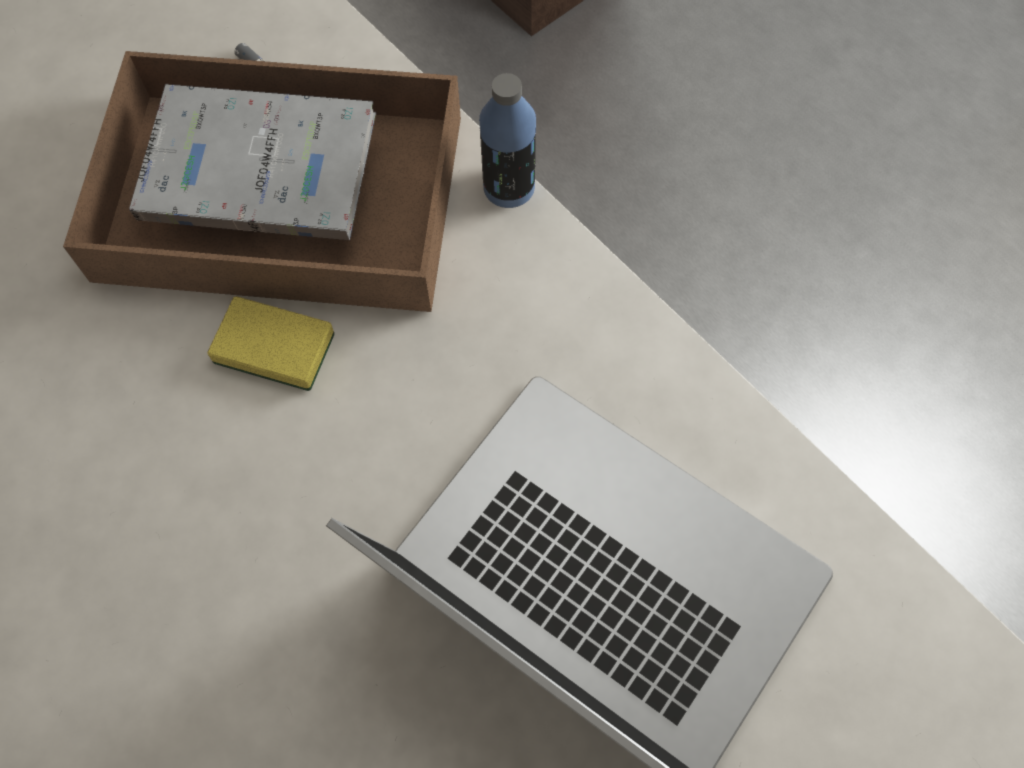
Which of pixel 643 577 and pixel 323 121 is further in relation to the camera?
pixel 323 121

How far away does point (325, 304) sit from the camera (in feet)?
3.813

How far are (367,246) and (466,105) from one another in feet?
4.438

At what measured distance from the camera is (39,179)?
4.047ft

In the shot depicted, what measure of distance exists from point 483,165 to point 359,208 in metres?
0.153

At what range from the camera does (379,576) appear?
103.9 centimetres

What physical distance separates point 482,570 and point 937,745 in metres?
0.444

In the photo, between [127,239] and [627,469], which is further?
[127,239]

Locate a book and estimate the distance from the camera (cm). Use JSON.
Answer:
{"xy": [255, 162], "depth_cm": 115.3}

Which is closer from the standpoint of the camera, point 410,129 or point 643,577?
point 643,577

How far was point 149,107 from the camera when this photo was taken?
127.1cm

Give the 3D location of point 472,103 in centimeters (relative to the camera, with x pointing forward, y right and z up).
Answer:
(245.2, -9.1, 64.4)

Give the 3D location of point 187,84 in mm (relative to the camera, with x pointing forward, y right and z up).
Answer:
(1247, -379, 350)

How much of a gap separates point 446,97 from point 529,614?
0.592 m

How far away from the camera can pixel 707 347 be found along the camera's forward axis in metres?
1.136

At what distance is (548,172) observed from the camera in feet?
7.780

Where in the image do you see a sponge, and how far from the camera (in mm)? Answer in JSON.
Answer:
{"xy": [271, 343], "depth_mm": 1116}

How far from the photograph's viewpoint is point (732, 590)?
101.7 centimetres

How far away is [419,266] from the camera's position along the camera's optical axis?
3.862 ft
